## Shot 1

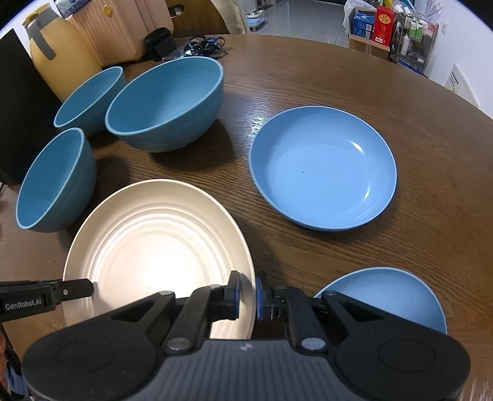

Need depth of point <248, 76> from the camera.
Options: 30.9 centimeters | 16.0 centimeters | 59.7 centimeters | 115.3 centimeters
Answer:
30.9 centimeters
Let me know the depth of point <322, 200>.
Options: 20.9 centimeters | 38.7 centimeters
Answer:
20.9 centimeters
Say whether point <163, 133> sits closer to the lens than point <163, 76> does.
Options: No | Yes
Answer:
Yes
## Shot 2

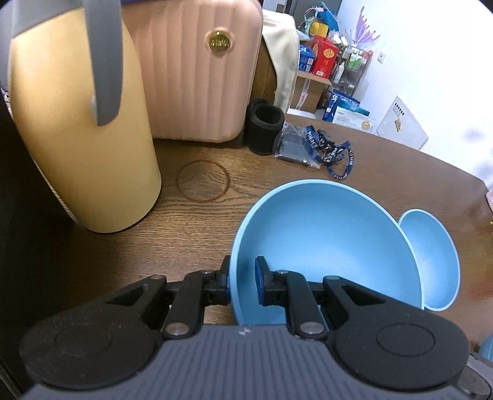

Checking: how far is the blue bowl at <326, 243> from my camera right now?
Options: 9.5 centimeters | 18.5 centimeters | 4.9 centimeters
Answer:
18.5 centimeters
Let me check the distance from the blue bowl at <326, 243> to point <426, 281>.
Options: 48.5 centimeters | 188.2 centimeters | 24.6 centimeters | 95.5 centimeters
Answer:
24.6 centimeters
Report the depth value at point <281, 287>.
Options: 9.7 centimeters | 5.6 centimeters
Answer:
9.7 centimeters
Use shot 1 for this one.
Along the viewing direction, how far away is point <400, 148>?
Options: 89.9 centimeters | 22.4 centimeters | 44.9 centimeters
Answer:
22.4 centimeters
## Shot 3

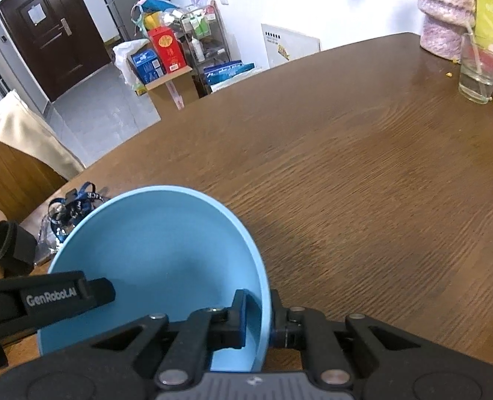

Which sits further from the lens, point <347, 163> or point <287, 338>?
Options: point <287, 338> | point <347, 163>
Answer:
point <347, 163>
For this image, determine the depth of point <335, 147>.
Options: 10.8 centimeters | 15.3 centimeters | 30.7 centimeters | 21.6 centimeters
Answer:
30.7 centimeters
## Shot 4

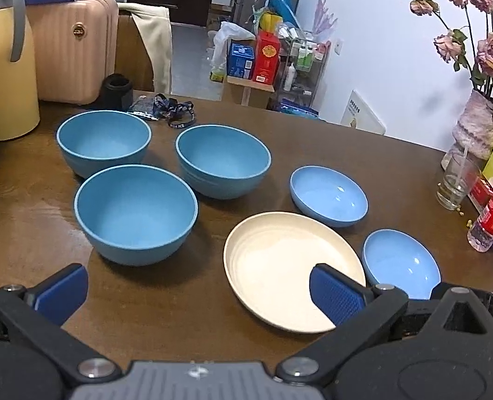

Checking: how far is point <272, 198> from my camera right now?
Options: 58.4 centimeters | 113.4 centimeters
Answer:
58.4 centimeters
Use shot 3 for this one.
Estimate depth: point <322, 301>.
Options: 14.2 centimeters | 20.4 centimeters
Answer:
20.4 centimeters
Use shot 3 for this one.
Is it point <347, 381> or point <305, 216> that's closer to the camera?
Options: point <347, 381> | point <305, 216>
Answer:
point <347, 381>
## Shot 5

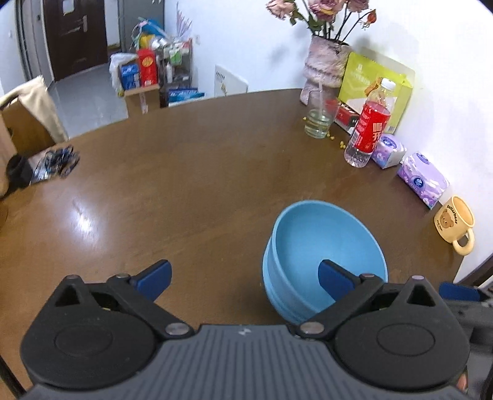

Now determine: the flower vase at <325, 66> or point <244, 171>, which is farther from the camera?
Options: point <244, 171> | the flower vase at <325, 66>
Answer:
the flower vase at <325, 66>
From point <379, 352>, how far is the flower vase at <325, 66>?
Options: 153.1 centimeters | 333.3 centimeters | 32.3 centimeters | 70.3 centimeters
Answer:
70.3 centimeters
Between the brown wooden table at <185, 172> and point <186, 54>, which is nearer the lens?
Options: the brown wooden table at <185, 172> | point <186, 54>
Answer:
the brown wooden table at <185, 172>
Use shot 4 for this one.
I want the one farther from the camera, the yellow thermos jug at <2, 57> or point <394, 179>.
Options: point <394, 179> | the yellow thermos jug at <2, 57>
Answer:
point <394, 179>
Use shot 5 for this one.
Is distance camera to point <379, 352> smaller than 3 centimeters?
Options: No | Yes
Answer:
No
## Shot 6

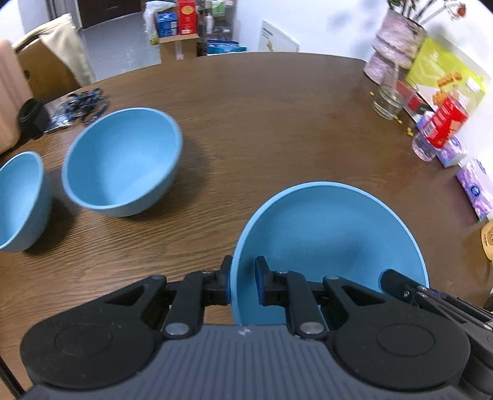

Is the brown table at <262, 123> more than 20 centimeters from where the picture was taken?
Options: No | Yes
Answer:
Yes
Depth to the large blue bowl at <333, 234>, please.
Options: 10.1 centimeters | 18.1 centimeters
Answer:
18.1 centimeters
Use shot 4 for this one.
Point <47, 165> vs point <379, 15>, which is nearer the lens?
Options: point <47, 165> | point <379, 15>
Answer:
point <47, 165>
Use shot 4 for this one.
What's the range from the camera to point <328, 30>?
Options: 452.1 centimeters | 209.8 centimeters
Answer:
209.8 centimeters
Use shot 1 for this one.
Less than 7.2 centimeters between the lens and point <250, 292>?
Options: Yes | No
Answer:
No
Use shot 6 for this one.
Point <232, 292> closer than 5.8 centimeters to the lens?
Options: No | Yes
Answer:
No
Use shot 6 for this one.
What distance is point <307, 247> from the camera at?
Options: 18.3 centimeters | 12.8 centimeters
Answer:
18.3 centimeters
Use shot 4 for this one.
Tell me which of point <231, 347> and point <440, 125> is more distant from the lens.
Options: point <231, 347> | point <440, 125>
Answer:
point <440, 125>
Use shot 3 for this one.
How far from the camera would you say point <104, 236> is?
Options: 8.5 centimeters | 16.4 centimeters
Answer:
16.4 centimeters
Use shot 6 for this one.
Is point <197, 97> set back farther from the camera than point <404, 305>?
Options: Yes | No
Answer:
Yes
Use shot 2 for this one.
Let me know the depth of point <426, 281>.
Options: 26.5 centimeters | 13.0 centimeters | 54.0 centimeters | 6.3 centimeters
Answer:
26.5 centimeters
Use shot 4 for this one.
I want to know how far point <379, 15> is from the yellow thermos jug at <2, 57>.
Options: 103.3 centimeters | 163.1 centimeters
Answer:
163.1 centimeters
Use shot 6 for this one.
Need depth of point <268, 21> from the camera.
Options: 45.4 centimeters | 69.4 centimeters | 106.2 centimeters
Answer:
106.2 centimeters
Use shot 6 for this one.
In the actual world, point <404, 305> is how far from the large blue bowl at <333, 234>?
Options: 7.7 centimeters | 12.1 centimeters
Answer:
12.1 centimeters
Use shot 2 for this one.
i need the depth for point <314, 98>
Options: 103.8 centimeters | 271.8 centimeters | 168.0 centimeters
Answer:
168.0 centimeters
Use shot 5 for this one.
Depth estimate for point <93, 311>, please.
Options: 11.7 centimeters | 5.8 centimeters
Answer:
5.8 centimeters
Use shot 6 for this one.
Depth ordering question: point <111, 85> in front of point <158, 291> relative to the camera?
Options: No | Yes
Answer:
No
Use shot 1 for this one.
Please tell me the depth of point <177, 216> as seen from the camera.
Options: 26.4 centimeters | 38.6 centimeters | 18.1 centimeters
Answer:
18.1 centimeters
